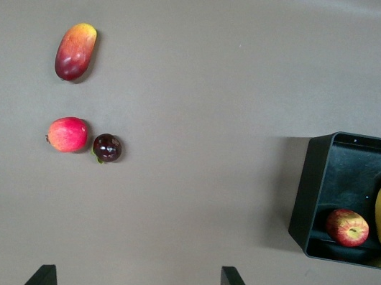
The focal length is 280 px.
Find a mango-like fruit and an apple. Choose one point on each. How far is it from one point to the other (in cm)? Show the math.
Mango-like fruit: at (75, 52), depth ≈ 55.3 cm
Apple: at (347, 227), depth ≈ 55.2 cm
Offset across the image ≈ 64.6 cm
Depth offset = 55.3 − 55.2 = 0.1 cm
Total distance = √(offset across the image² + depth offset²) = √(64.6² + 0.1²) = 64.6 cm
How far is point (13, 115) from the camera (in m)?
0.63
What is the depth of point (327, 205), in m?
0.61
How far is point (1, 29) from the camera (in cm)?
60.5
